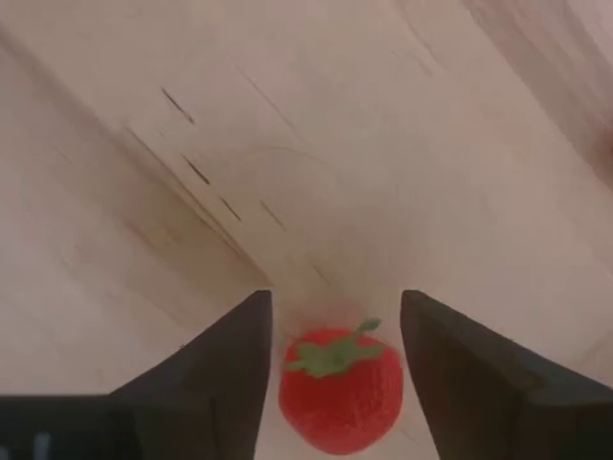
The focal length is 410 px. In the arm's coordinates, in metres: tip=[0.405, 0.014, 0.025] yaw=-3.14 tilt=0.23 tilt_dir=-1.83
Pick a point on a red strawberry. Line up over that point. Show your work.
Red strawberry: at (342, 382)
Going straight down, the gripper lands at: (326, 269)
Gap right in the picture ≈ 0.001 m
Gap up in the picture ≈ -0.023 m
Picture right, in the arm's axes = (cos(yaw), sin(yaw)) = (cos(-3.14), sin(-3.14)) = (-1.000, -0.002)
Picture up, in the arm's axes = (-sin(yaw), cos(yaw)) = (0.002, -1.000)
Move = gap right × picture right + gap up × picture up = 0.001 × (-1.000, -0.002) + (-0.023) × (0.002, -1.000) = (-0.001, 0.023) m
Target = tip + move = (0.405, 0.014) + (-0.001, 0.023) = (0.404, 0.037) m
Distance to move = √((-0.001)² + 0.023²) = 0.023 m
Lined up before the move (within 0.02 m)? 0.023 ≥ 0.02, so no
